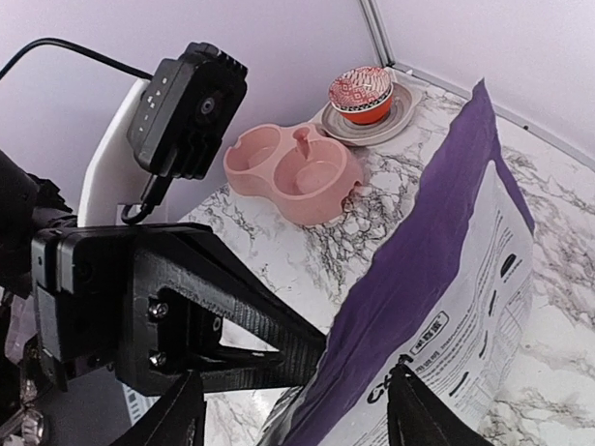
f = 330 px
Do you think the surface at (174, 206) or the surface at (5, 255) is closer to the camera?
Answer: surface at (5, 255)
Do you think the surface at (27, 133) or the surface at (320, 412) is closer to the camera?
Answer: surface at (320, 412)
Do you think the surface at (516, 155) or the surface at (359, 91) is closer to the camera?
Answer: surface at (516, 155)
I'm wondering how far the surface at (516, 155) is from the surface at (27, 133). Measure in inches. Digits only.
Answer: 33.6
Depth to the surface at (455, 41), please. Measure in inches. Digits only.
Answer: 20.2
